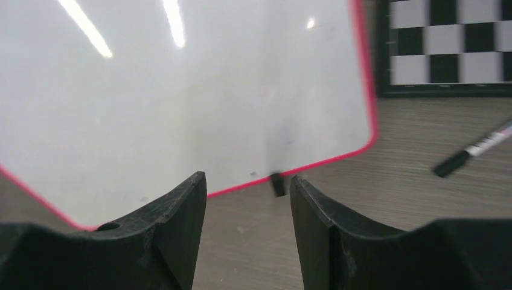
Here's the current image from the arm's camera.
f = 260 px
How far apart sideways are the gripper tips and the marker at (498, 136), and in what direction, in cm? Estimate: 28.0 cm right.
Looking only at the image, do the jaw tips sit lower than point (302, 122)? Yes.
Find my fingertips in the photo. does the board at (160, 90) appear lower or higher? The board at (160, 90) is higher in the photo.
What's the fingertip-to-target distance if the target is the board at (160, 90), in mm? Around 145 mm, I'd say.
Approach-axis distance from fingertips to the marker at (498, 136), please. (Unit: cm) 11.4 cm along the approach axis.
